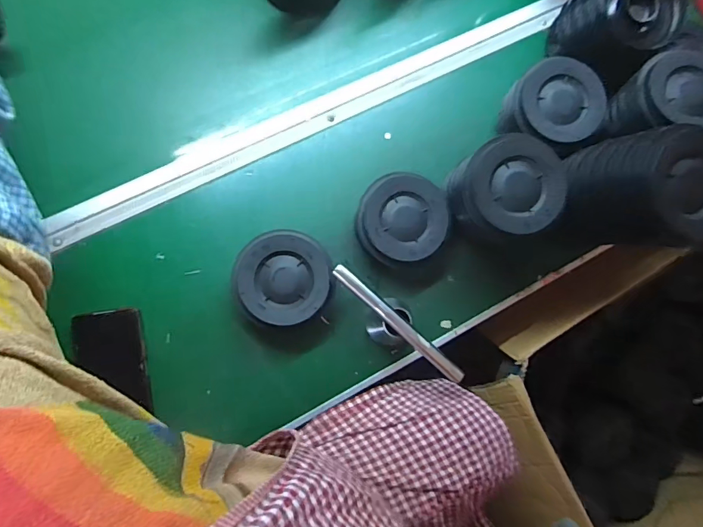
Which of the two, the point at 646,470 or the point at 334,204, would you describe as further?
the point at 646,470

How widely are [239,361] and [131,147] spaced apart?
315mm

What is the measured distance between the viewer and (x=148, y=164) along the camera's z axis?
57.7 centimetres

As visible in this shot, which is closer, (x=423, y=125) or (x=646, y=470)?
(x=423, y=125)

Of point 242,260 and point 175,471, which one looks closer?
point 175,471

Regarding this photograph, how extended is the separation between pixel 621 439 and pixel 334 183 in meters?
0.831

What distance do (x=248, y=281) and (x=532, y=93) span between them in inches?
16.97

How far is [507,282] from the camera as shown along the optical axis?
0.615 m

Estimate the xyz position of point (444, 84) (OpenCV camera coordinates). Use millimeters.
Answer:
(132, -255, 625)

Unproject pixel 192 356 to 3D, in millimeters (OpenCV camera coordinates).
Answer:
(-199, 117, 540)

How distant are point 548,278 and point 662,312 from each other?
441mm

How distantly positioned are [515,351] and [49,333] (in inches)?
22.78

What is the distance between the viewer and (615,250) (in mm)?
627

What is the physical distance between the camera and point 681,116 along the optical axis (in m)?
0.509

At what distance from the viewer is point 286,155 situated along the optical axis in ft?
1.928

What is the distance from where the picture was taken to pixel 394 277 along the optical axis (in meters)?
0.587

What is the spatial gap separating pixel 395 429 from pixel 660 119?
476 mm

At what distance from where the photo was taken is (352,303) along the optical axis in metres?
0.565

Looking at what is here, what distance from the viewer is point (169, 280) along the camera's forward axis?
54.4 cm

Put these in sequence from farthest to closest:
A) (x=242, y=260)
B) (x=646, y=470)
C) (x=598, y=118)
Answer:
(x=646, y=470) → (x=598, y=118) → (x=242, y=260)

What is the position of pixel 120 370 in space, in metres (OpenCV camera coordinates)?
(-0.273, 0.127, 0.507)

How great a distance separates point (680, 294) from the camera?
0.863 metres

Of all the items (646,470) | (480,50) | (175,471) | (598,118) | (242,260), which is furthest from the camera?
(646,470)
